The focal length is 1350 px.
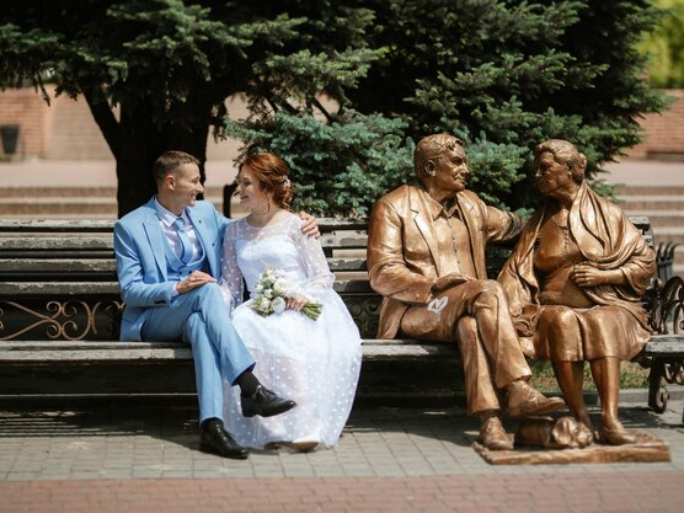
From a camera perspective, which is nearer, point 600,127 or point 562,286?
point 562,286

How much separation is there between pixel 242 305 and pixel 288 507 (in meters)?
1.59

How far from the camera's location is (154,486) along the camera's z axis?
19.6 ft

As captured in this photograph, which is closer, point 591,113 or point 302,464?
point 302,464

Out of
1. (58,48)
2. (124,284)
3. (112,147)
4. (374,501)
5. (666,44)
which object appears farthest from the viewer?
(666,44)

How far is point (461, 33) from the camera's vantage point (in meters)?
9.12

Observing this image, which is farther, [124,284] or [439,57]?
[439,57]

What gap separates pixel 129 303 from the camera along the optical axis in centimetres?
697

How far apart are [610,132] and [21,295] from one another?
4251mm

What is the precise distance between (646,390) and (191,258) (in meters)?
2.75

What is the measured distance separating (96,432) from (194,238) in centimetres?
115

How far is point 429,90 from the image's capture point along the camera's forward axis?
9.04 metres

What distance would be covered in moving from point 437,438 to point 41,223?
2699mm

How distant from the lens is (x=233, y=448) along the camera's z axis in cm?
644

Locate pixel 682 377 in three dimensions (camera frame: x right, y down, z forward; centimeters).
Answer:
(194, 69, 772)

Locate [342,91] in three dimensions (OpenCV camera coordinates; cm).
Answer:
(0, -107, 881)

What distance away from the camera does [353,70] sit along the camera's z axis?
887cm

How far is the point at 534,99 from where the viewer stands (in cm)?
944

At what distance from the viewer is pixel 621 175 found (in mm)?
21726

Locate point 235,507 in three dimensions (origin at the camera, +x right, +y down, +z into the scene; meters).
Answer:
(-0.45, 1.05, 5.66)

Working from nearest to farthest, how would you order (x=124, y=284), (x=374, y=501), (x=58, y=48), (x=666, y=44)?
1. (x=374, y=501)
2. (x=124, y=284)
3. (x=58, y=48)
4. (x=666, y=44)

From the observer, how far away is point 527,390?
6.54 meters

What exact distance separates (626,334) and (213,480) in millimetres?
2277
